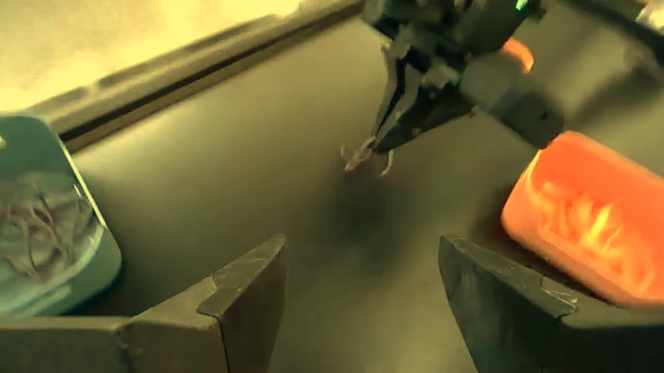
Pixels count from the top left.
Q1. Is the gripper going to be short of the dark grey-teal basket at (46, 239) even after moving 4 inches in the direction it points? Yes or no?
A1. yes

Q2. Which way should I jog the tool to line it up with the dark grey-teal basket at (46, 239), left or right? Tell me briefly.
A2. For the dark grey-teal basket at (46, 239), it's left.

